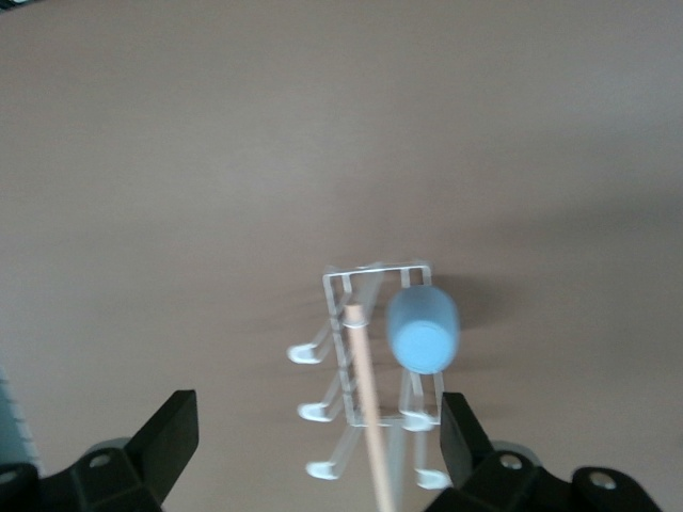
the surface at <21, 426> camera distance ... 28.9 in.
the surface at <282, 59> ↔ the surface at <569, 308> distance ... 18.3 in.
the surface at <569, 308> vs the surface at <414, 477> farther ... The surface at <414, 477>.
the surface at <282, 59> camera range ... 19.5 in.
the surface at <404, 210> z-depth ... 20.2 in.
